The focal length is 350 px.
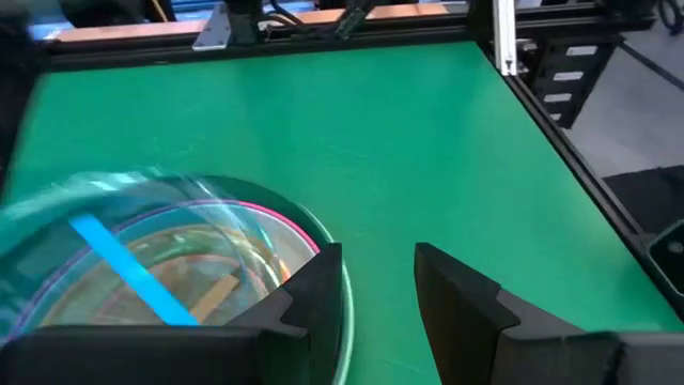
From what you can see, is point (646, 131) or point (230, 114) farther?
point (646, 131)

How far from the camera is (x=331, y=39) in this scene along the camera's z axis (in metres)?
0.525

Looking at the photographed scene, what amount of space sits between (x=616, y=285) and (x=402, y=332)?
0.168m

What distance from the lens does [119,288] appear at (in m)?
0.224

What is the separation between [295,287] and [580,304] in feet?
0.851

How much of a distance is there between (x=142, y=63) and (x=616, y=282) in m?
0.636

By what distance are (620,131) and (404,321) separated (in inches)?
74.88

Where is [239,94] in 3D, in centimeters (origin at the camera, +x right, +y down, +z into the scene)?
(-13.8, -13.3, 45.4)

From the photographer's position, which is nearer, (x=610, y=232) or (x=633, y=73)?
(x=610, y=232)

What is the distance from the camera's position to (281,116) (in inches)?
16.48

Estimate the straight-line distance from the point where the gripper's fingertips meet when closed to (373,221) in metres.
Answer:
0.197

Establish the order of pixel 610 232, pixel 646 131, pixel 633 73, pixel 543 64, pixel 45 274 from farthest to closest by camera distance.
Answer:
1. pixel 633 73
2. pixel 646 131
3. pixel 543 64
4. pixel 610 232
5. pixel 45 274

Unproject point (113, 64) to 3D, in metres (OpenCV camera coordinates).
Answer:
(-0.352, -0.200, 0.521)

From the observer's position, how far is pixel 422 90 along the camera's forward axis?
443 mm

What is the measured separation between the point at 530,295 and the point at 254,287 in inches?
7.88

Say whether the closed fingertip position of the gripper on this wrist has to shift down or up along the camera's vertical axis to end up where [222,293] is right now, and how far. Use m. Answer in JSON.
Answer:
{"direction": "down", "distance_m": 0.048}

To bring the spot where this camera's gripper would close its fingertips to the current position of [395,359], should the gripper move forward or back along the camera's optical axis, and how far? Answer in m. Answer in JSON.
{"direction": "forward", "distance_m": 0.118}

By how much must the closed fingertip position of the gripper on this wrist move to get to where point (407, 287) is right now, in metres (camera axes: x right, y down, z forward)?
(0.037, 0.050, 0.153)

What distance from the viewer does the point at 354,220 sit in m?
0.306

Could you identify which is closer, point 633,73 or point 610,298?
point 610,298

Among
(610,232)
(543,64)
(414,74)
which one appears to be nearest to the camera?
(610,232)

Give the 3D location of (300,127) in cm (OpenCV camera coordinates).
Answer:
(-5.1, -7.9, 40.0)

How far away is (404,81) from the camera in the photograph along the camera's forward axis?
457 mm

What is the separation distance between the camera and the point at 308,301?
0.222 feet

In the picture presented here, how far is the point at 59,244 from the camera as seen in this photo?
0.796 feet

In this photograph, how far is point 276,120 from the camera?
0.412 metres

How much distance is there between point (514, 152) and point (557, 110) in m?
0.350
